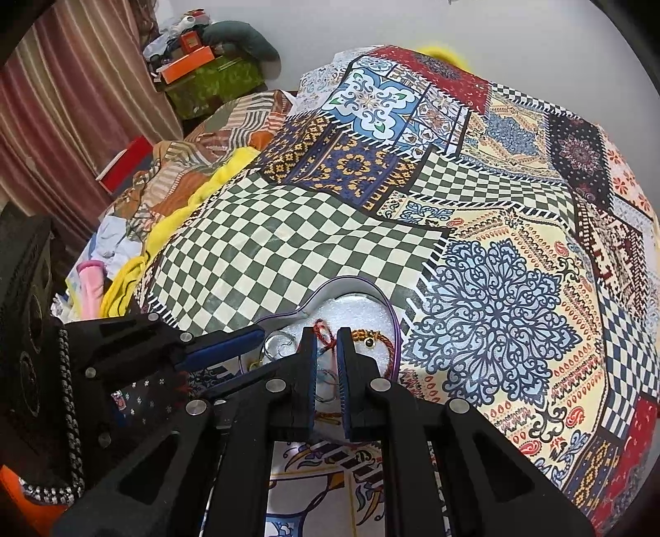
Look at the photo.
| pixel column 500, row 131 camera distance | 31 centimetres. |
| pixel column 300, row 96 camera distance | 38 centimetres. |
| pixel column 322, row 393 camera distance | 14 centimetres. |
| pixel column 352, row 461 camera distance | 12 centimetres. |
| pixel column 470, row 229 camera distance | 18 centimetres. |
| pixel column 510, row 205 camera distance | 19 centimetres. |
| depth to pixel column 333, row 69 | 33 centimetres. |
